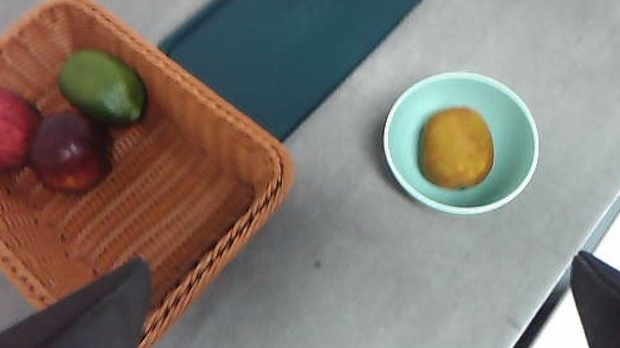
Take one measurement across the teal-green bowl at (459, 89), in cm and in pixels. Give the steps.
True size ≈ 12.3 cm
Edge pixels: (383, 143), (537, 143)
Size in the image = 537 - 383 = 154 px
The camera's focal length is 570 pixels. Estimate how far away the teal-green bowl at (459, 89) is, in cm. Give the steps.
Distance from the camera = focal length * true size / size in the image = 570 * 12.3 / 154 = 45.5 cm
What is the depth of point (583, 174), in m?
0.49
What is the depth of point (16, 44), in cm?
50.5
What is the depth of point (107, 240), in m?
0.47
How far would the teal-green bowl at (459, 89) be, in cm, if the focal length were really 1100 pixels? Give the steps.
Distance from the camera = focal length * true size / size in the image = 1100 * 12.3 / 154 = 87.9 cm
